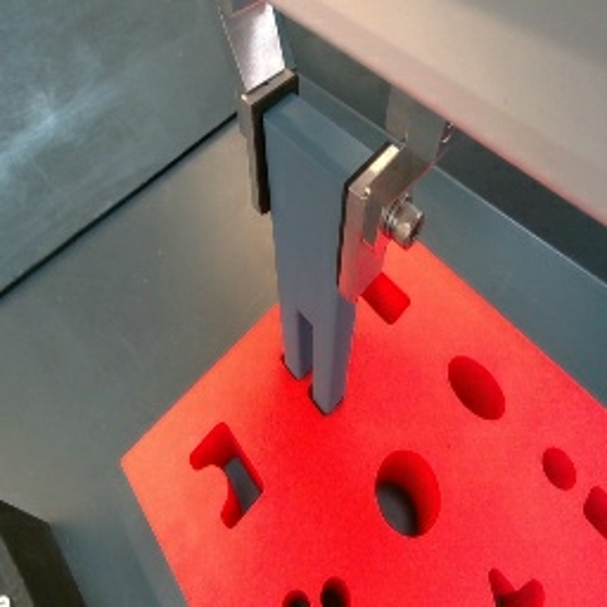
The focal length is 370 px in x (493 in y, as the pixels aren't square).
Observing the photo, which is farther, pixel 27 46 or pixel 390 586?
pixel 27 46

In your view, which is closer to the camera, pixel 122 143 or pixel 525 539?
pixel 525 539

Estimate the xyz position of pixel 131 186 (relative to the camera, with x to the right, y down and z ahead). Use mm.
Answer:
(-165, -88, 369)

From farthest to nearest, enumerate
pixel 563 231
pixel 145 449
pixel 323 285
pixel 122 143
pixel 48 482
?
1. pixel 122 143
2. pixel 563 231
3. pixel 48 482
4. pixel 145 449
5. pixel 323 285

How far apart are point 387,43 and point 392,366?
0.579 feet

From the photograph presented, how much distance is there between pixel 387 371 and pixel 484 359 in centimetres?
6.3

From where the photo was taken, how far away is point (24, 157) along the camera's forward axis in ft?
1.077

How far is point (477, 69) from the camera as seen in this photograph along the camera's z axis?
0.065m

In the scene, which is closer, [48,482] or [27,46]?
[48,482]

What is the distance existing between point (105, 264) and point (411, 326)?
270 mm

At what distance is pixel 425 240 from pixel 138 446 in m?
0.270

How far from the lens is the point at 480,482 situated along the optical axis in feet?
0.663

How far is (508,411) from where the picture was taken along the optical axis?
0.718 ft

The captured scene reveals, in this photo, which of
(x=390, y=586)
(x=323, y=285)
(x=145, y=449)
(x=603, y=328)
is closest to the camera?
(x=323, y=285)

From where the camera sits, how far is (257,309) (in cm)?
31.3

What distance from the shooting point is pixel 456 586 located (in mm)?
181

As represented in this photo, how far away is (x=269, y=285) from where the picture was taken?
324 mm

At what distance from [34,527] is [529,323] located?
0.372 m

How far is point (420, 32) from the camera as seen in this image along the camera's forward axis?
0.071 m

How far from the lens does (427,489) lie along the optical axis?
21.3cm

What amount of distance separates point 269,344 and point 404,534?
123 mm

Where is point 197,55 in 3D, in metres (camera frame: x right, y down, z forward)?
(-0.109, -0.205, 0.406)

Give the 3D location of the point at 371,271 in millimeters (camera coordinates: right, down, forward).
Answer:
(26, -8, 131)
